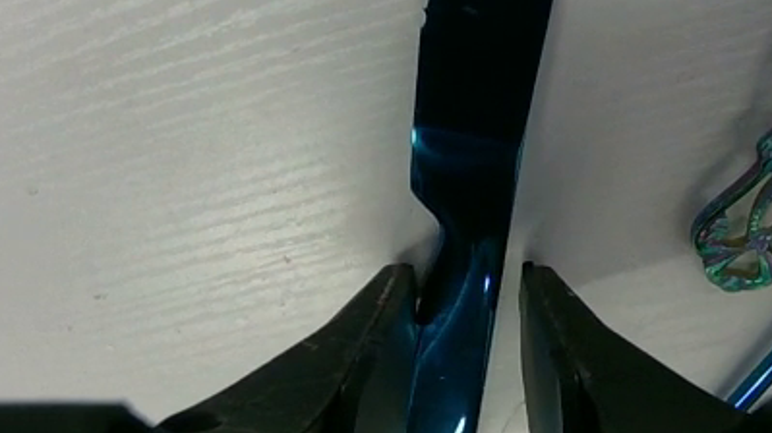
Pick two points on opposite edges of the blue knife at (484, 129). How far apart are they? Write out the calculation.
Actual size ≈ 1.9 cm
Endpoints: (414, 118), (523, 136)
Apparent size = √((523 − 414)² + (136 − 118)²) = 110 px
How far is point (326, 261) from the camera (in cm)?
14.8
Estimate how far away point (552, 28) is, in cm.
12.4
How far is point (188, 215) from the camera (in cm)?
14.4
